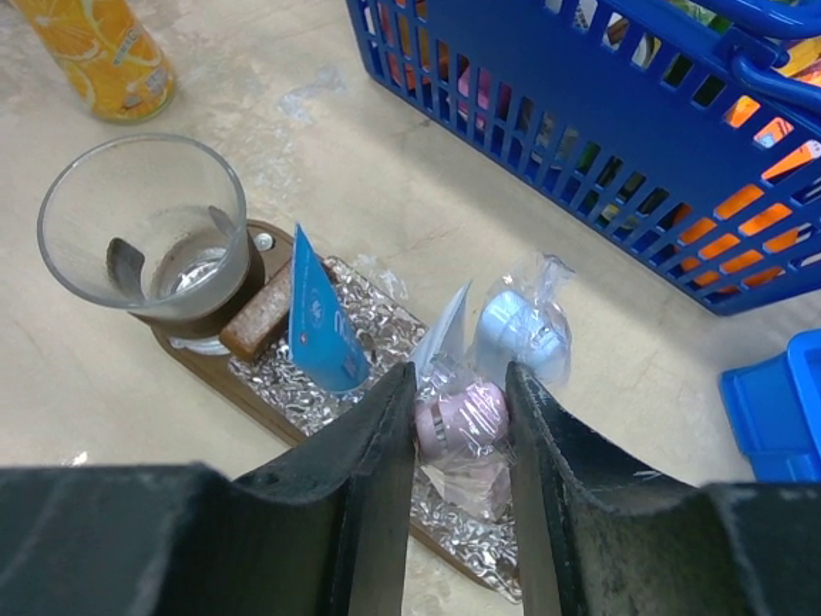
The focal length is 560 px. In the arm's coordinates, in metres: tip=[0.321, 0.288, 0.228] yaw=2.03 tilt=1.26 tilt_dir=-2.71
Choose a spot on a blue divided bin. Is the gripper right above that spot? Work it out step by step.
Blue divided bin: at (820, 413)
Where the gripper would land: (461, 376)
Error right in the image: about 0.200 m
Error up in the image: about 0.018 m (as if seen from straight overhead; perspective puts the point's pixel below the landing spot)
Image right, in the arm's axes = (cos(yaw), sin(yaw)) = (cos(2.03), sin(2.03)) = (-0.443, 0.896)
Image up, in the arm's axes = (-sin(yaw), cos(yaw)) = (-0.896, -0.443)
Move = error right * image right + error up * image up = 0.200 * (-0.443, 0.896) + 0.018 * (-0.896, -0.443) = (-0.105, 0.171) m
New position = tip + move = (0.321, 0.288) + (-0.105, 0.171) = (0.216, 0.459) m
Distance to move = sqrt((-0.105)^2 + 0.171^2) = 0.201 m
Lined up (within 0.02 m)? 0.201 >= 0.02, so no
